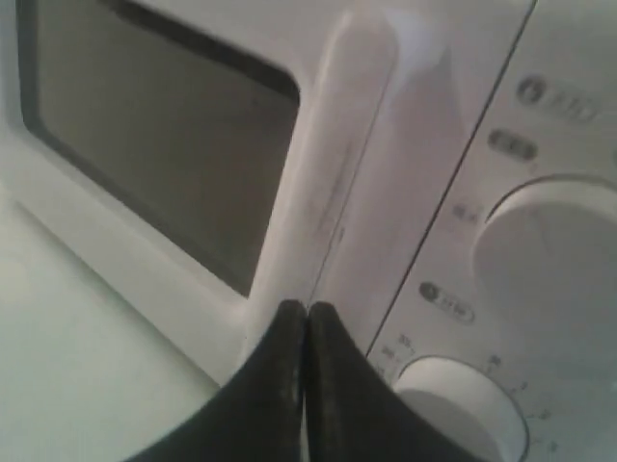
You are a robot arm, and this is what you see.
TCP delta to the vertical bar handle at (x=328, y=172):
right by 8 millimeters; up by 31 millimeters; forward by 44 millimeters
